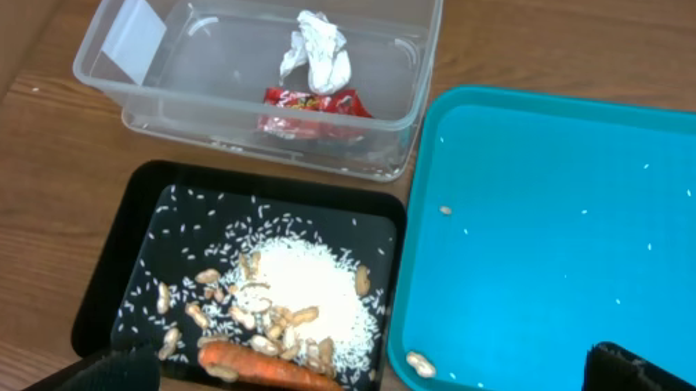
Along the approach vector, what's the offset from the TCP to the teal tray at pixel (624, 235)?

11.2 in

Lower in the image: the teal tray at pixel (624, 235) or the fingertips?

the fingertips

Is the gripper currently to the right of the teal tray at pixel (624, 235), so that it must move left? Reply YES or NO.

NO

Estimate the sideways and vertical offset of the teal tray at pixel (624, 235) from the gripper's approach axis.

right: 9.1 in, down: 5.4 in

